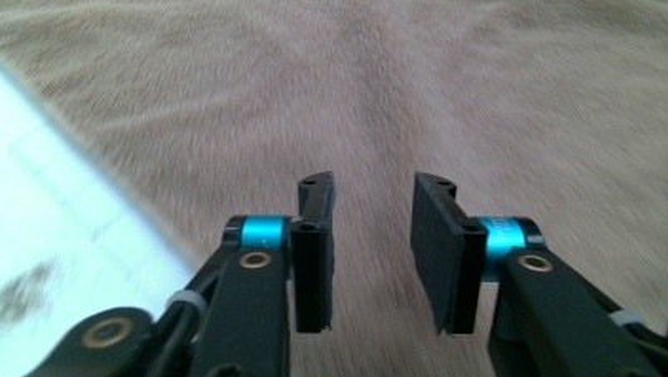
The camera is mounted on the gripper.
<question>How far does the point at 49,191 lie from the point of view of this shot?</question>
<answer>It's 15.5 centimeters away.</answer>
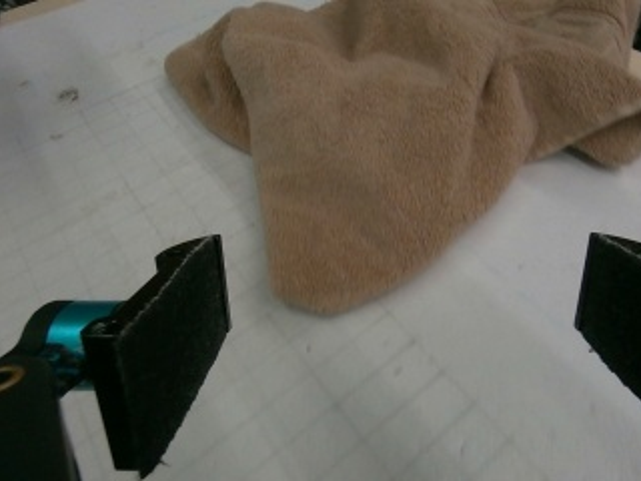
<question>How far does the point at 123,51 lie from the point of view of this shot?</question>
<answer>It's 41.2 centimeters away.</answer>
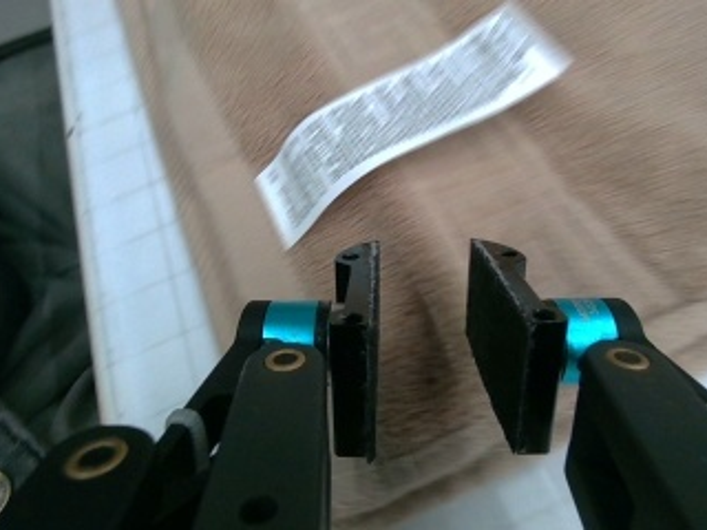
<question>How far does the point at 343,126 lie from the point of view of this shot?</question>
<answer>It's 15.8 centimeters away.</answer>
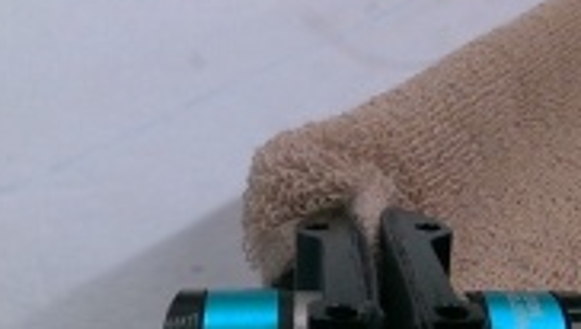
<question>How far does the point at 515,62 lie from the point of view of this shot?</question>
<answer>It's 19.5 centimeters away.</answer>
